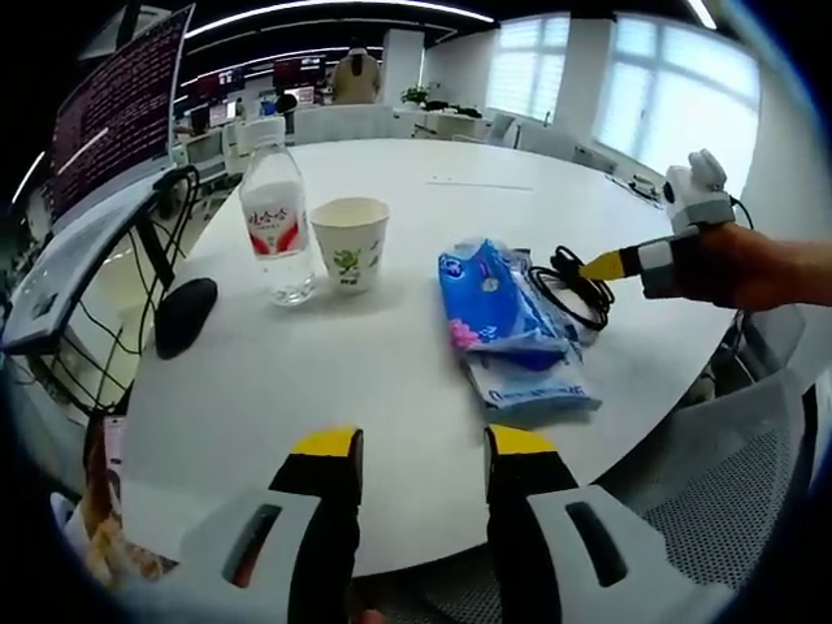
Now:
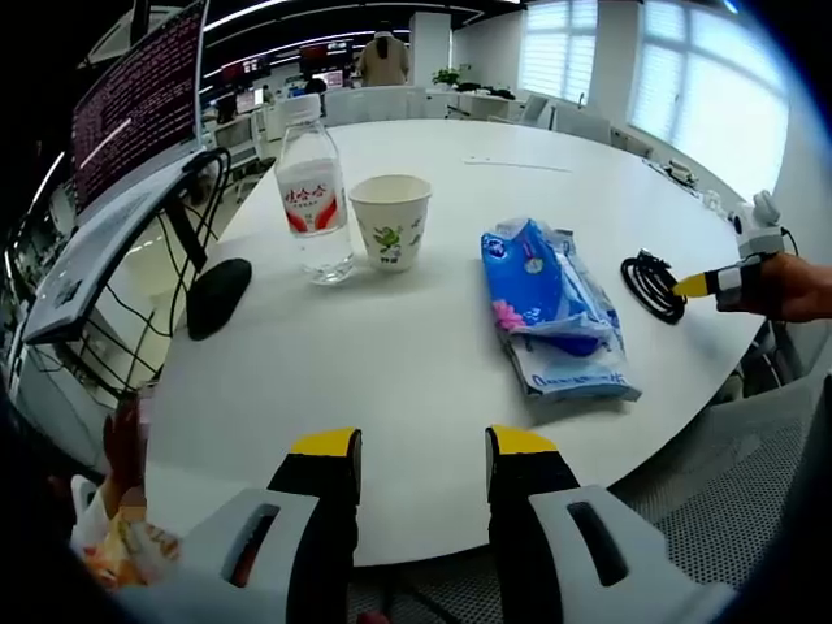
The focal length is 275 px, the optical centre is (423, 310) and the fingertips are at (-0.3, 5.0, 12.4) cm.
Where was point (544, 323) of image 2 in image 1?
[499, 339]
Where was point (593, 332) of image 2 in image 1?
[549, 346]
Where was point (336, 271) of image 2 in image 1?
[297, 292]
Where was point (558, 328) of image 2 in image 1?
[514, 344]
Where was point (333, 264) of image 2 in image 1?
[295, 285]
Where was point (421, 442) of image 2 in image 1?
[386, 457]
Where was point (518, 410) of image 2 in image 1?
[477, 424]
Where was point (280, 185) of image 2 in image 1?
[244, 207]
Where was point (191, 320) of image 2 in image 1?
[159, 338]
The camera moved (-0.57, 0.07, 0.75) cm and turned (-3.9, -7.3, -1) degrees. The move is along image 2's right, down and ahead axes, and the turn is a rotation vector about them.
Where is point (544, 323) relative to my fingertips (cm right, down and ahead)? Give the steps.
Match in image 1: (499, 339)
Lens distortion: small
Corrected for the turn = (499, 339) rotated by (3.9, 7.3, 1) degrees = (537, 323)
Shift in x = 537 - 544 = -7 px, too small to triangulate
Estimated depth ≈ 19.1 cm
Right of the camera ≈ 8.9 cm
Down from the camera ≈ 0.9 cm
From the fingertips = (right, down, depth) - fingertips = (8.9, 0.9, 19.1) - (-0.3, 5.0, 12.4) = (9.2, -4.1, 6.7) cm
Would closing now pinch that exact spot? no
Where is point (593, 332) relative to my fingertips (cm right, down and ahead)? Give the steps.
Match in image 1: (549, 346)
Lens distortion: too large to triangulate
Estimated depth ≈ 18.1 cm
Right of the camera ≈ 12.9 cm
Down from the camera ≈ 1.7 cm
From the fingertips = (right, down, depth) - fingertips = (12.9, 1.7, 18.1) - (-0.3, 5.0, 12.4) = (13.2, -3.3, 5.7) cm
Would closing now pinch that exact spot? no
